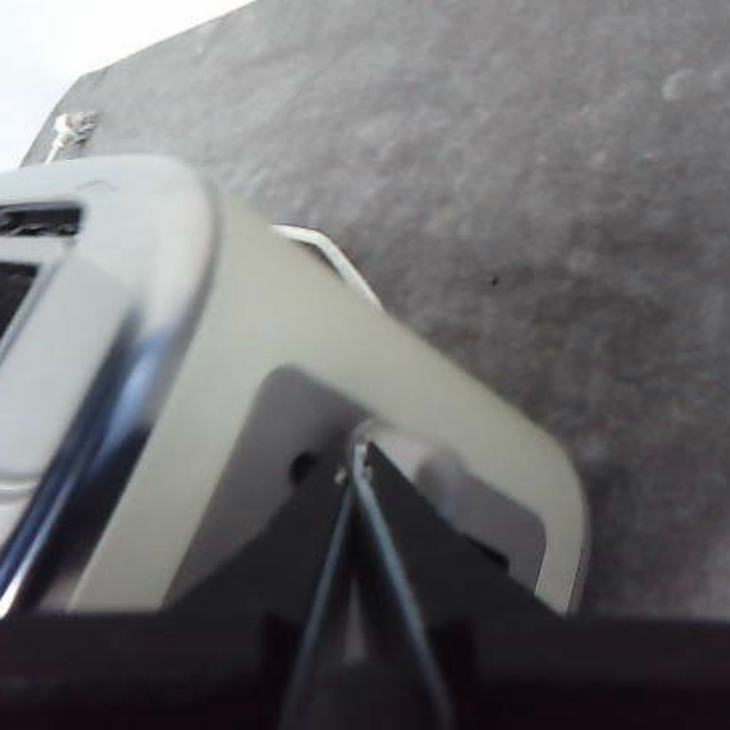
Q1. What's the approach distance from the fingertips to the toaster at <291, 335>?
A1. It's 0.042 m.

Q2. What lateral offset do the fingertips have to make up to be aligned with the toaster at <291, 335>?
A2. 0.014 m to the left.

